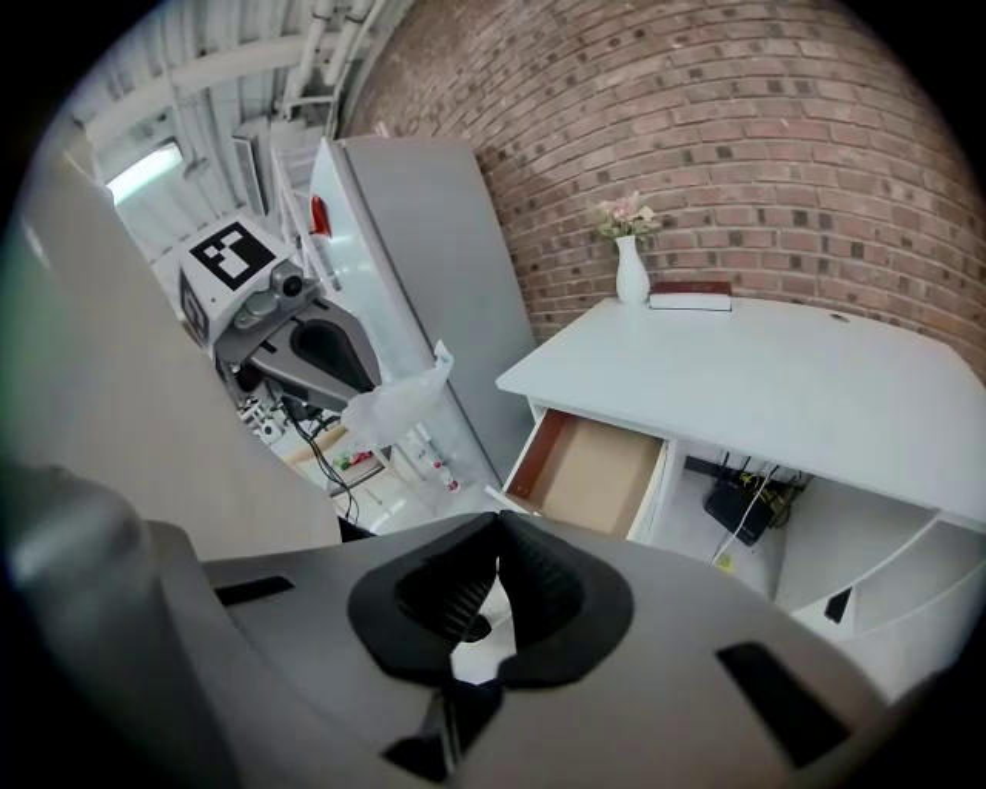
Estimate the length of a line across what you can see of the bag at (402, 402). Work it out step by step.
Physical span ≈ 9.9 cm
Endpoints: (347, 439), (450, 371)
Span in the image = √((450 − 347)² + (439 − 371)²) = 123 px
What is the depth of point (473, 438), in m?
1.037
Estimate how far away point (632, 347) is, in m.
0.481
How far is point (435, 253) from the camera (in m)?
0.755
